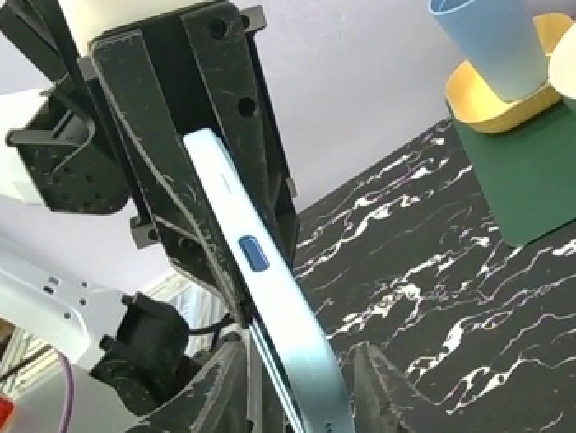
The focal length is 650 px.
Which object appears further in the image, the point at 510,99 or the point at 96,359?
the point at 510,99

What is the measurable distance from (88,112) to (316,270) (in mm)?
393

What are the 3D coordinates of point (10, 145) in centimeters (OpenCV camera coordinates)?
(-16.7, -4.2, 39.7)

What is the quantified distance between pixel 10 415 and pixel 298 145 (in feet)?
1.970

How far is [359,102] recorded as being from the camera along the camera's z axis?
2.619ft

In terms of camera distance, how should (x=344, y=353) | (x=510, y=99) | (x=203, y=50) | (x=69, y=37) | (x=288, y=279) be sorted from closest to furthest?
(x=288, y=279)
(x=203, y=50)
(x=69, y=37)
(x=344, y=353)
(x=510, y=99)

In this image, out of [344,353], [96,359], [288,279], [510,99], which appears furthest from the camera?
[510,99]

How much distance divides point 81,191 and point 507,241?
0.355 metres

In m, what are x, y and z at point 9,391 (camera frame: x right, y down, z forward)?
(-0.454, 0.284, 1.038)

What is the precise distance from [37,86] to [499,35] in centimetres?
51.4

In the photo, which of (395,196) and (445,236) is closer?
(445,236)

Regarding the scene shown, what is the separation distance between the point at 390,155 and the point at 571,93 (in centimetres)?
27.6

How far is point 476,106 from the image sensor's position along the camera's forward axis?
701 millimetres

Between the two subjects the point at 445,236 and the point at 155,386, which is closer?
the point at 155,386

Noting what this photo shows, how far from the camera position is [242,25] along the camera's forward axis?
0.860ft

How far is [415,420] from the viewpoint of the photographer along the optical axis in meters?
0.093

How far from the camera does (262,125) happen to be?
0.848 ft

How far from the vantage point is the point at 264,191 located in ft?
0.810

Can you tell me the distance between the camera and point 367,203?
0.739 metres

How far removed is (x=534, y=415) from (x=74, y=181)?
335 millimetres

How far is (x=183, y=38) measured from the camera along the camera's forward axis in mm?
267

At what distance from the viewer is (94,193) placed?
0.395m

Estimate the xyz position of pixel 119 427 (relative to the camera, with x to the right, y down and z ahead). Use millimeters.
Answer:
(-199, 249, 747)
